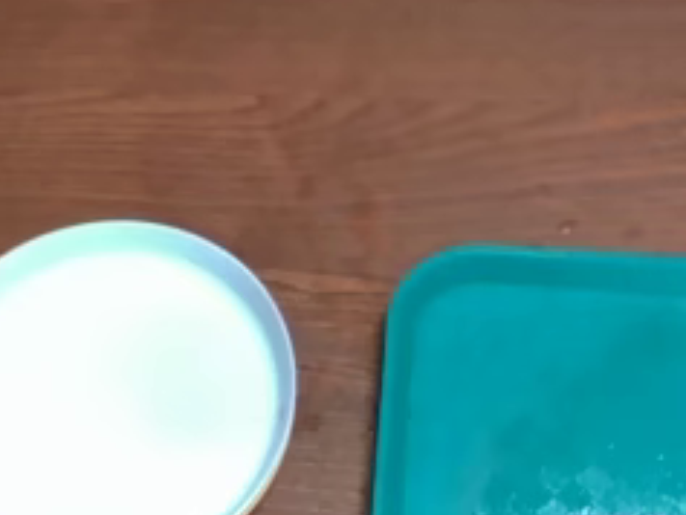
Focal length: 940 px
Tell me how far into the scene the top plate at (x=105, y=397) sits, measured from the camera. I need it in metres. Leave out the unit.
0.449
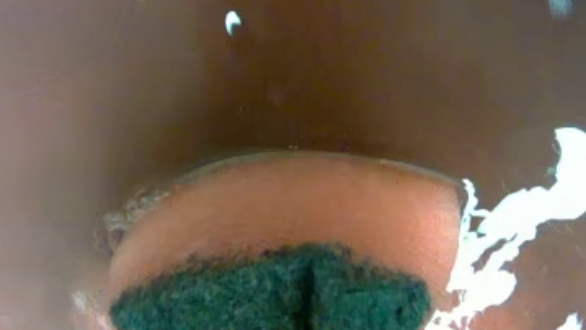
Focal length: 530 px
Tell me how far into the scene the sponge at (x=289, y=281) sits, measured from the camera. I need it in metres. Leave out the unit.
0.068
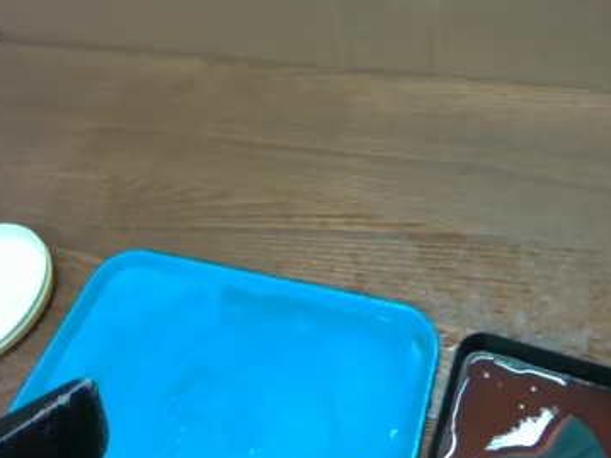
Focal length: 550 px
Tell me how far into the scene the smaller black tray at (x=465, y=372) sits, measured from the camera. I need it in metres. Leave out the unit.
0.523
